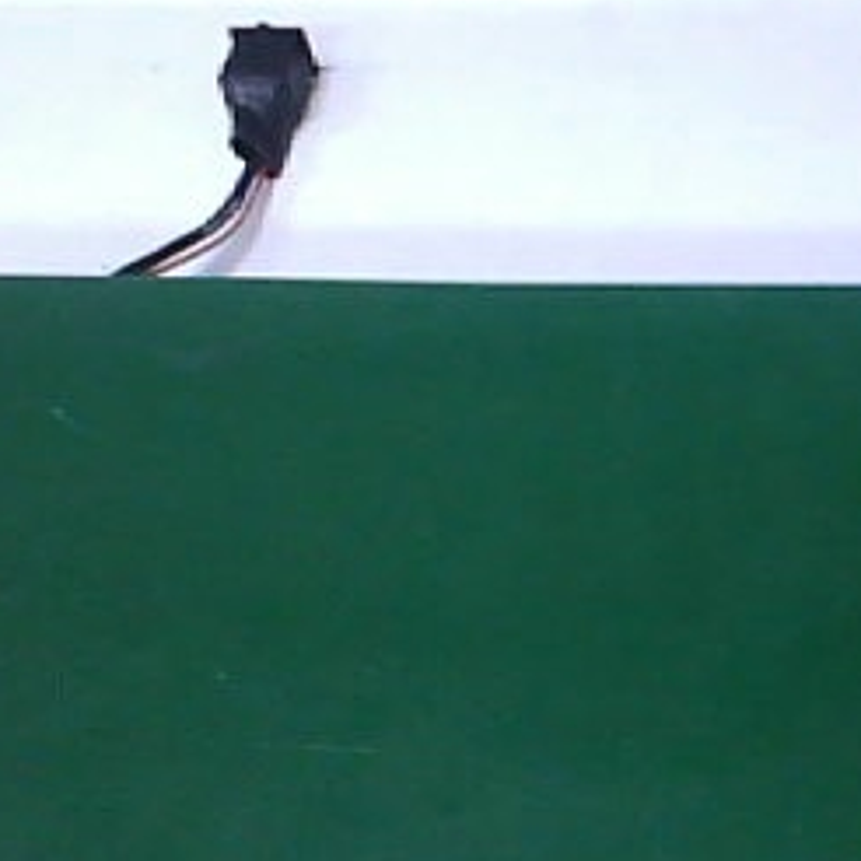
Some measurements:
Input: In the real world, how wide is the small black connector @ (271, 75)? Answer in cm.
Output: My estimate is 2.2 cm.
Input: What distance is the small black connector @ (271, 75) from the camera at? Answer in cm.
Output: Somewhere near 44.4 cm.
